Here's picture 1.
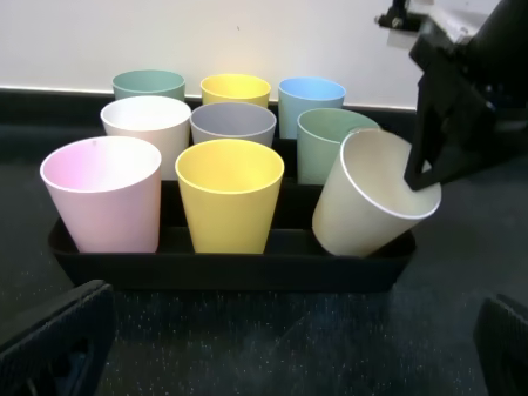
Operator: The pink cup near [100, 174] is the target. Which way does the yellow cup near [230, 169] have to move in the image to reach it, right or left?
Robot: Left.
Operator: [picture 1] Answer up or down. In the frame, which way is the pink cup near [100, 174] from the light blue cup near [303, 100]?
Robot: Down.
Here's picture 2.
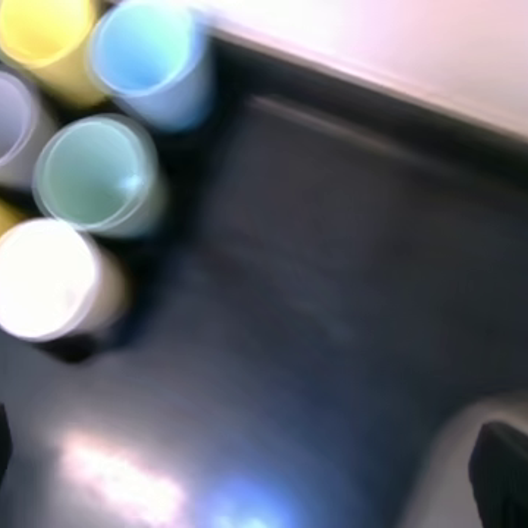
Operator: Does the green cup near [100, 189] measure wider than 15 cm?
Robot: No.
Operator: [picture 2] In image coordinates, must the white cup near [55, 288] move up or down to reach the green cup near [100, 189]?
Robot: Up.
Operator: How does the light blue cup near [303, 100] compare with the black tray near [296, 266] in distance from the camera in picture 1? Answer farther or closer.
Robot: Farther.
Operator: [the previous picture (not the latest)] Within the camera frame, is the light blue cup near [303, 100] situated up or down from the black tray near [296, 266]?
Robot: Up.
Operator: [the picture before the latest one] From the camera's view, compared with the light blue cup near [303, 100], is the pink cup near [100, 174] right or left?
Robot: Left.
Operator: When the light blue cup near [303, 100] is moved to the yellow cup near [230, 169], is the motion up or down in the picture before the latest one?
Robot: Down.
